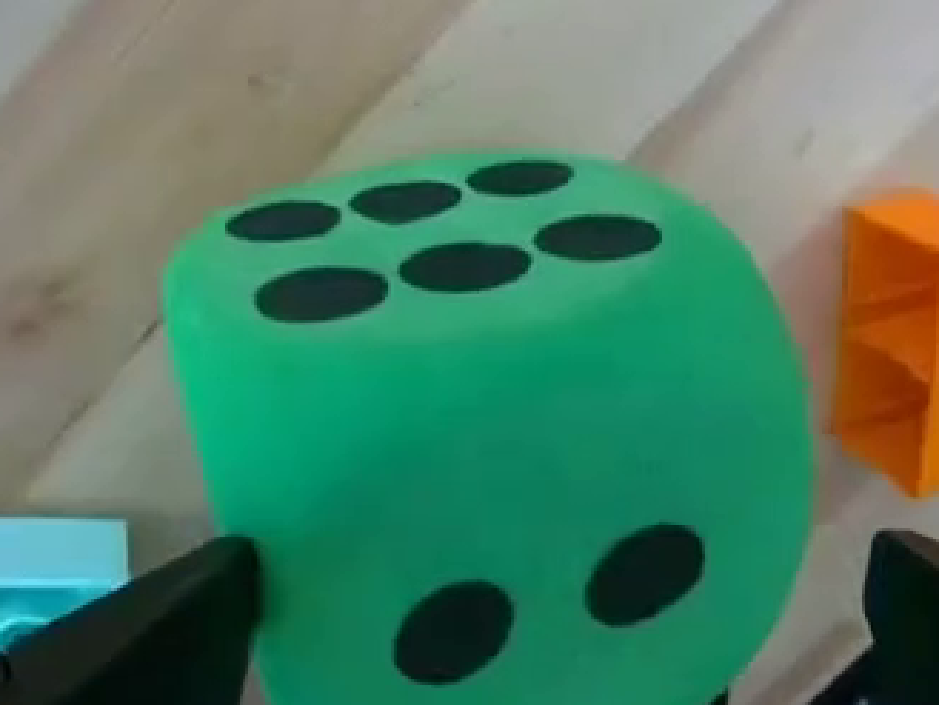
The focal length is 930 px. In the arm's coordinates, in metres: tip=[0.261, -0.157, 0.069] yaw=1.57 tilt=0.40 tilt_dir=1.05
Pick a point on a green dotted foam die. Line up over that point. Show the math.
Green dotted foam die: at (486, 358)
Spot straight below the gripper: (556, 549)
Offset right in the image ≈ -0.007 m
Offset up in the image ≈ 0.024 m
Image right, in the arm's axes = (cos(yaw), sin(yaw)) = (cos(1.57), sin(1.57)) = (0.001, 1.000)
Image up, in the arm's axes = (-sin(yaw), cos(yaw)) = (-1.000, 0.001)
Move = offset right × image right + offset up × image up = -0.007 × (0.001, 1.000) + 0.024 × (-1.000, 0.001) = (-0.024, -0.007) m
Goal = tip + move = (0.261, -0.157) + (-0.024, -0.007) = (0.237, -0.164) m
Distance to move = √((-0.024)² + (-0.007)²) = 0.025 m
Lined up to begin with (within 0.02 m)? 0.025 ≥ 0.02, so no
